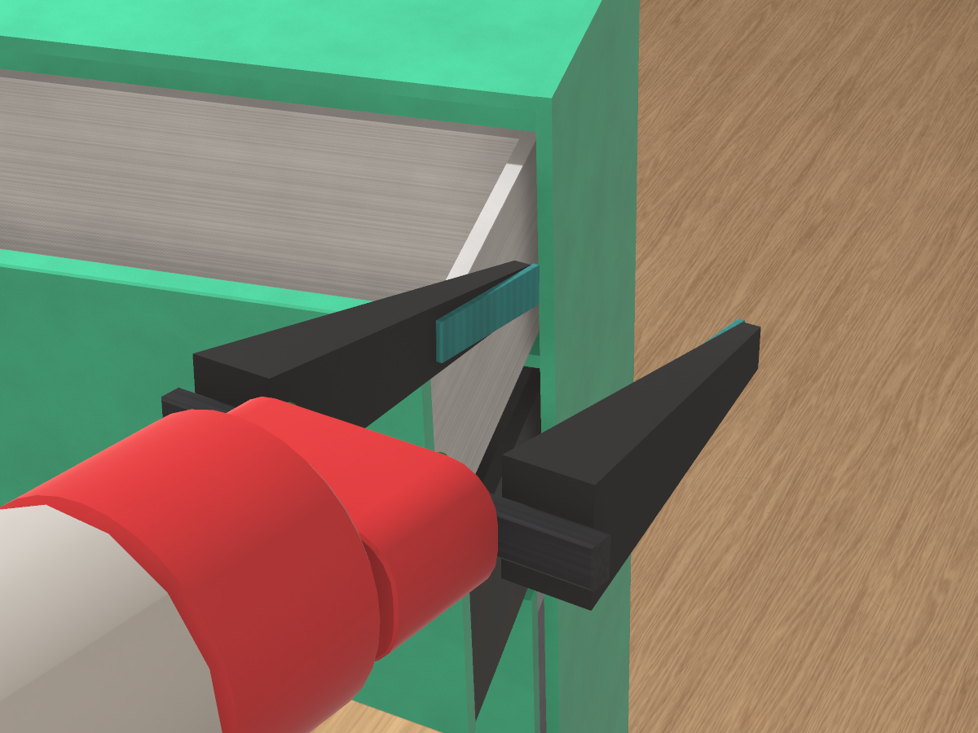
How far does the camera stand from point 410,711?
3.433 feet

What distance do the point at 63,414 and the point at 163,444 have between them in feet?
1.999

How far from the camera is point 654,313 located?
2124 mm

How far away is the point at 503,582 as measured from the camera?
1.082 metres

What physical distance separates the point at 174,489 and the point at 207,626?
24mm

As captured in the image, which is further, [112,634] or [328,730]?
[328,730]

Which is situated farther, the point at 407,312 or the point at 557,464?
the point at 407,312

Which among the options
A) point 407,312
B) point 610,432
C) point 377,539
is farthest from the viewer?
point 407,312

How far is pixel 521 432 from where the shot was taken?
1.073 meters

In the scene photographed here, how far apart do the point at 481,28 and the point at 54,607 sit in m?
0.755

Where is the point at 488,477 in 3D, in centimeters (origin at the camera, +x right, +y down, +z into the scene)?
(0.0, 5.5, 104.4)

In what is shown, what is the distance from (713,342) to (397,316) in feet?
0.212

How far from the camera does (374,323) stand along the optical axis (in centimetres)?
42.9

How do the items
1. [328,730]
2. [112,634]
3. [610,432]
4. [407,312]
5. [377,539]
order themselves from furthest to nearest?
1. [328,730]
2. [407,312]
3. [610,432]
4. [377,539]
5. [112,634]

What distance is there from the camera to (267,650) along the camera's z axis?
325 millimetres

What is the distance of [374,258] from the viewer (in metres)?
1.081

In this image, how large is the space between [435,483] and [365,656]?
3.3cm

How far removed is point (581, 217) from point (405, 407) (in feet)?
0.762

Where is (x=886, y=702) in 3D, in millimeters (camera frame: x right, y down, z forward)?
(316, 267, 1687)

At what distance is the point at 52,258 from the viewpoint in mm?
896

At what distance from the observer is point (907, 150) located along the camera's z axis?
92.96 inches

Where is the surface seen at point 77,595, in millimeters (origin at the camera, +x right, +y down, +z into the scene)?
(-59, 33, 307)
